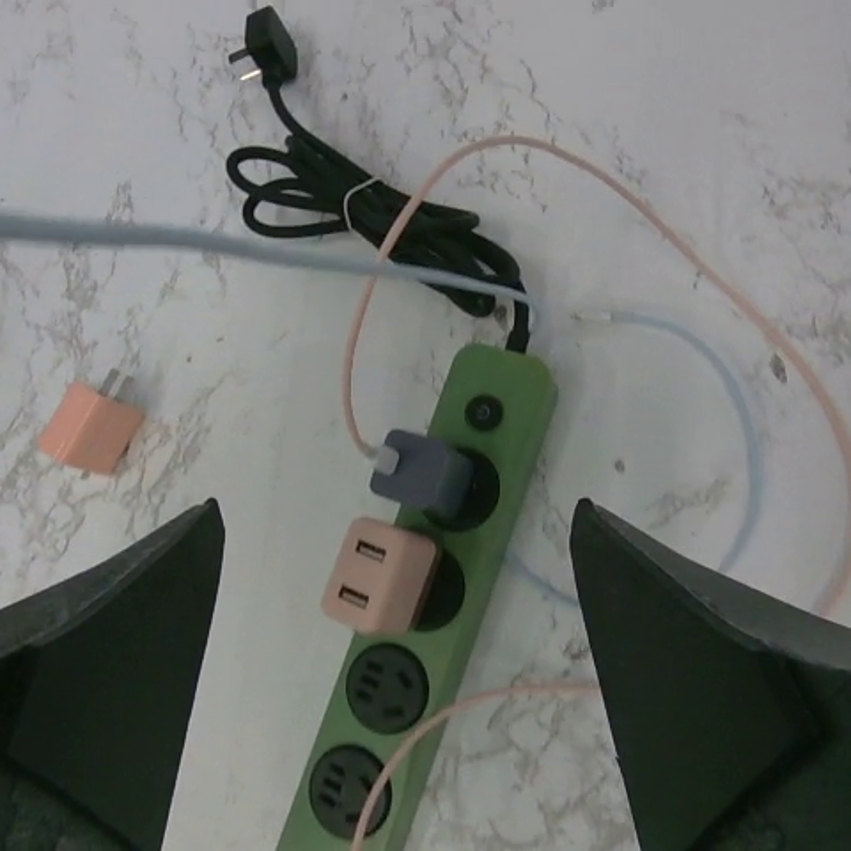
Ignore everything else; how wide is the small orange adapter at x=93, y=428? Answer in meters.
Approximately 0.04 m

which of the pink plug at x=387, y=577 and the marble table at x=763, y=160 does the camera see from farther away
The marble table

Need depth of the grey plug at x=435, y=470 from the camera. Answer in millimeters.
Approximately 270 mm

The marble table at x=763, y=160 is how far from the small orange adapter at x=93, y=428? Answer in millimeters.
Approximately 366 mm

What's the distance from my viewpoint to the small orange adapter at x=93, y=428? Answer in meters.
Approximately 0.37 m

